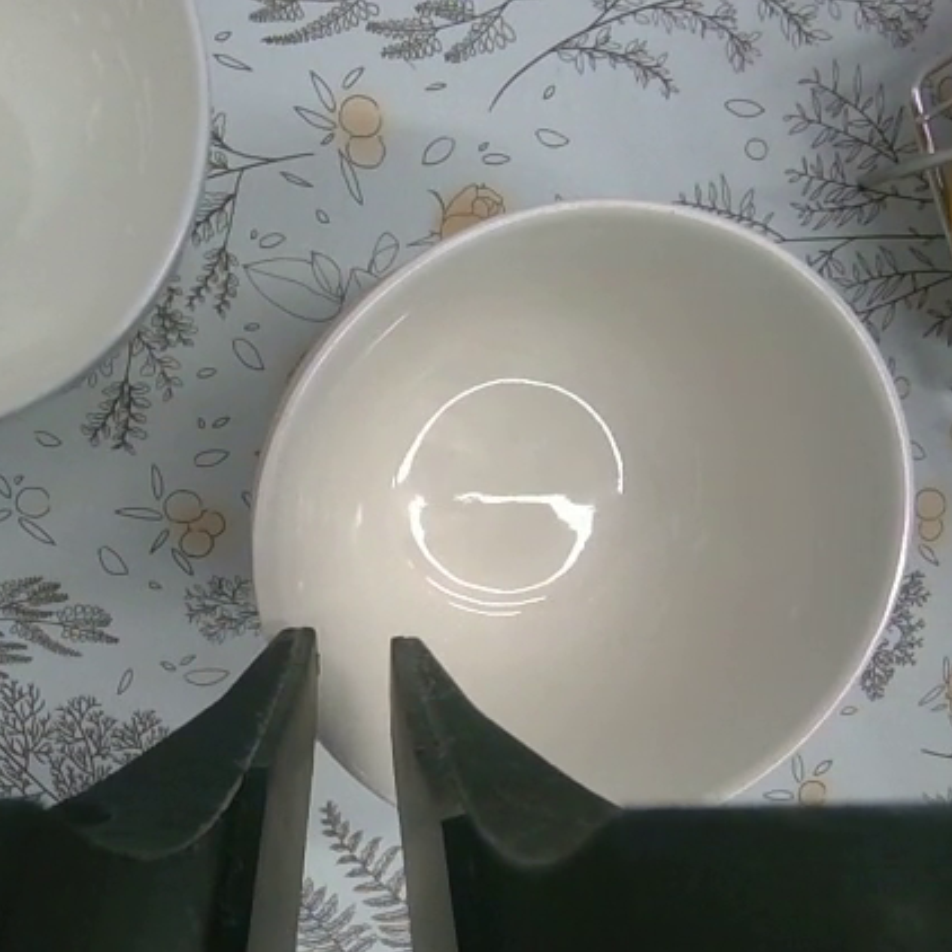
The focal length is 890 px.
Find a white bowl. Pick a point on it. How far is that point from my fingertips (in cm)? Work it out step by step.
Where the fingertips would meet: pixel (350, 654), depth ≈ 14.9 cm
White bowl: pixel (594, 454), depth ≈ 19.7 cm
Ahead = object depth - fingertip depth = 19.7 - 14.9 = 4.8 cm
Right of the fingertips ≈ 5.4 cm
Down from the fingertips ≈ -3.9 cm
Total distance = sqrt(ahead^2 + right^2 + down^2) = sqrt(4.8^2 + 5.4^2 + (-3.9)^2) = 8.2 cm
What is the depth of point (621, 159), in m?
0.232
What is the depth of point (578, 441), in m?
0.197
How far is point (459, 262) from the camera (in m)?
0.142
